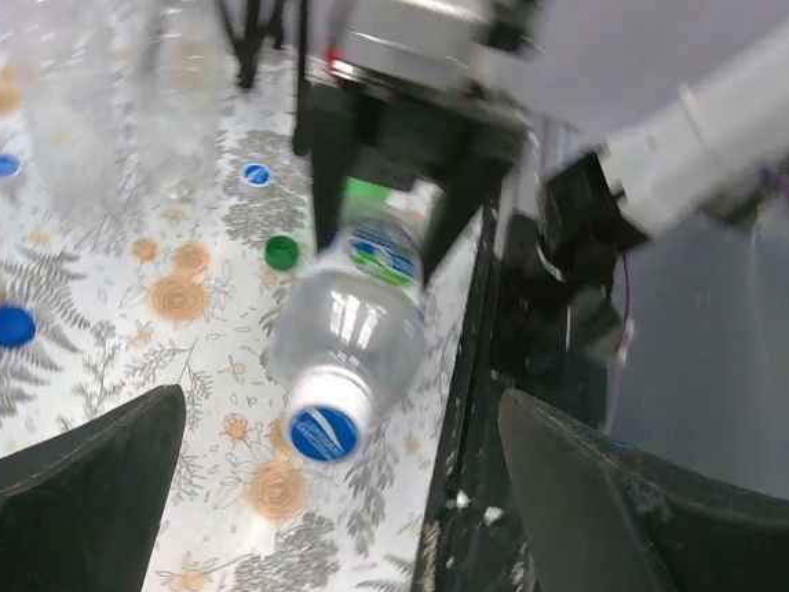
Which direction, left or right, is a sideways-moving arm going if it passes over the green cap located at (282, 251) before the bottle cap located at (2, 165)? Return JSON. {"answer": "left"}
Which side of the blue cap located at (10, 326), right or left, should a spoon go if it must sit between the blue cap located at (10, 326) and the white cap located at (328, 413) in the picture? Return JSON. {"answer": "right"}
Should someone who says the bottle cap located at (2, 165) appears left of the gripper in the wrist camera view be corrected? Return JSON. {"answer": "no"}
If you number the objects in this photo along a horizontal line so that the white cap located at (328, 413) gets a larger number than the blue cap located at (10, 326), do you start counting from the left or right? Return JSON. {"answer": "left"}
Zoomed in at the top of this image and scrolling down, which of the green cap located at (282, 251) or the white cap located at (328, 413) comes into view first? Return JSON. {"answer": "the green cap"}
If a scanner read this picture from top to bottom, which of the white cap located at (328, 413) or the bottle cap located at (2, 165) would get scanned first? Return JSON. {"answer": "the bottle cap"}
